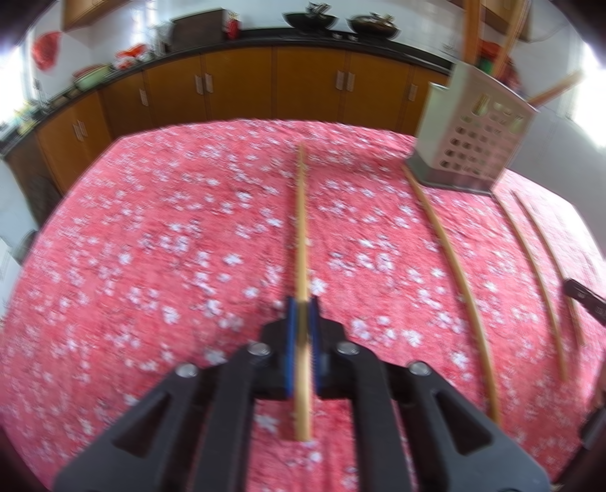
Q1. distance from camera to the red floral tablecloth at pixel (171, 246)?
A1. Approx. 0.150 meters.

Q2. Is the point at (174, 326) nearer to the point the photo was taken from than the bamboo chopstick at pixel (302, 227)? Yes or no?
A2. Yes.

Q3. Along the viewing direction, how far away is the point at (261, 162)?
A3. Approx. 0.223 meters.

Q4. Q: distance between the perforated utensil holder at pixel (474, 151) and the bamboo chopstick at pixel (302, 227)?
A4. Approx. 0.204 meters.

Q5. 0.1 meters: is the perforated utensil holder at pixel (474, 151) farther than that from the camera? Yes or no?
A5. Yes.

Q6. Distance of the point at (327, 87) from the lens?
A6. Approx. 1.028 meters.

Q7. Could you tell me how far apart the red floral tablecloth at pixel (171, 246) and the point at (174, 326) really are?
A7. Approx. 0.062 meters.

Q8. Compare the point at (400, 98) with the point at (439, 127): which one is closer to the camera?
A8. The point at (439, 127).

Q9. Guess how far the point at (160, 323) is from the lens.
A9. Approx. 0.115 meters.

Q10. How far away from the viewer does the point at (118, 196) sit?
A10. Approx. 0.185 meters.

